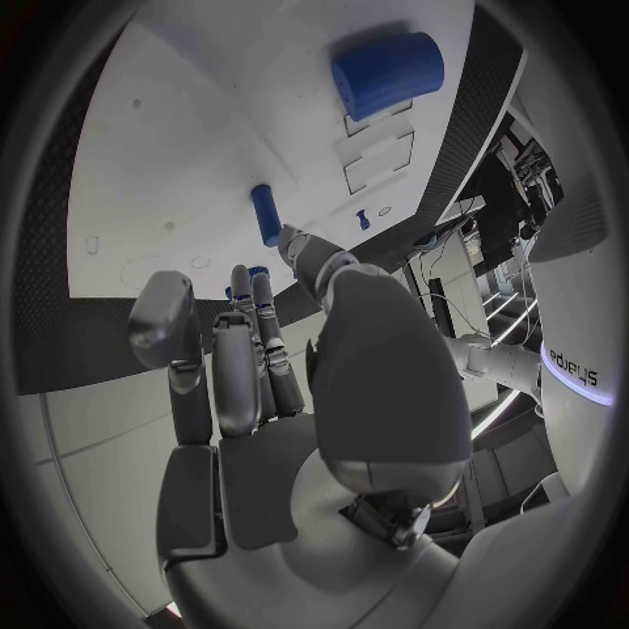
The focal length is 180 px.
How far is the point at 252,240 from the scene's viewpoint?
192mm

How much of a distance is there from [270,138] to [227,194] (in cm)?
5.1

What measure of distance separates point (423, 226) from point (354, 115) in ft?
1.579

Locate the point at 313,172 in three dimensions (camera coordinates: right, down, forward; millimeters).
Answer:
(3, -99, 139)

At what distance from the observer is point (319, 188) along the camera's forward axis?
15.9 centimetres

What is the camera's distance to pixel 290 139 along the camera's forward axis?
0.102 metres

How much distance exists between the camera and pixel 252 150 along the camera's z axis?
3.84 inches

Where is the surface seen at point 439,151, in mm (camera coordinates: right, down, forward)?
(166, -166, 155)

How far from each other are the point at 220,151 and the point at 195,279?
6.22 inches

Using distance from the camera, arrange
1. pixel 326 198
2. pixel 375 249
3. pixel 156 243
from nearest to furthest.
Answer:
pixel 156 243 → pixel 326 198 → pixel 375 249

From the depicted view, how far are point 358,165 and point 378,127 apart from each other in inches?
1.25

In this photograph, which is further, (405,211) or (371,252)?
(371,252)

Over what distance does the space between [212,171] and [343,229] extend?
0.203m

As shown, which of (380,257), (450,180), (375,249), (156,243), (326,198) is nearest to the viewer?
(156,243)

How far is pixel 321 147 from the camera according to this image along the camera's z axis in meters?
0.117

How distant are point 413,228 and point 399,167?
348 mm

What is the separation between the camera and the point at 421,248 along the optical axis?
0.613 metres

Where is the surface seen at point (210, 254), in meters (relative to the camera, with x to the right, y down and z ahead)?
(-0.113, -0.052, 0.177)

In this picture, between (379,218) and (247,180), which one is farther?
(379,218)

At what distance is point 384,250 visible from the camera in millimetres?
514

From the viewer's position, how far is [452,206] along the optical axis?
1.532ft

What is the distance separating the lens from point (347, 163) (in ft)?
0.404
